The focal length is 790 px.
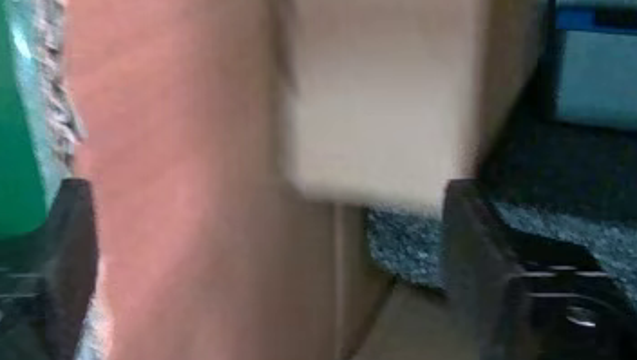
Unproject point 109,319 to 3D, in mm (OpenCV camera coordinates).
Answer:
(-49, 33, 179)

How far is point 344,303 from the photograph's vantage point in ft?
1.09

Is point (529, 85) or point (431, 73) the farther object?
point (529, 85)

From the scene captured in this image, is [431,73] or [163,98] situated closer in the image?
[163,98]

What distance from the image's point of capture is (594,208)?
0.931 ft

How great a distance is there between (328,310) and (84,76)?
187 millimetres

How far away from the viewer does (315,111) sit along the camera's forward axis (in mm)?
242

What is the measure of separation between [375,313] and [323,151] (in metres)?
0.14

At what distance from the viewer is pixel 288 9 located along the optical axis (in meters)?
0.23

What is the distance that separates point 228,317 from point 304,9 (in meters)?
0.09

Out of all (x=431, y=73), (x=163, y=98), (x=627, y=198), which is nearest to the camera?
(x=163, y=98)

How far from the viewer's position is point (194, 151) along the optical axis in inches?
7.92

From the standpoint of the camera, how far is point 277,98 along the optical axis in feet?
0.79

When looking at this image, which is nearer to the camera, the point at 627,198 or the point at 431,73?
the point at 431,73

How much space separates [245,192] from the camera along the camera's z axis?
9.15 inches

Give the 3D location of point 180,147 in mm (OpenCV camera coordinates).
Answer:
(-35, -8, 195)

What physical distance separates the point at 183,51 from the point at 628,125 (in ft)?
0.69

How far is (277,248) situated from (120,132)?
0.338ft

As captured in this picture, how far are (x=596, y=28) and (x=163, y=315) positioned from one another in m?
0.21

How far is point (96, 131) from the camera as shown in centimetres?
16.2

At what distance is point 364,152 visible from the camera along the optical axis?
0.24m

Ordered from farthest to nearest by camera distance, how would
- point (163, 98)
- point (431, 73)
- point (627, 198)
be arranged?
point (627, 198) → point (431, 73) → point (163, 98)

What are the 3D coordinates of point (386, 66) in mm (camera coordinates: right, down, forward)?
(18, -33, 230)
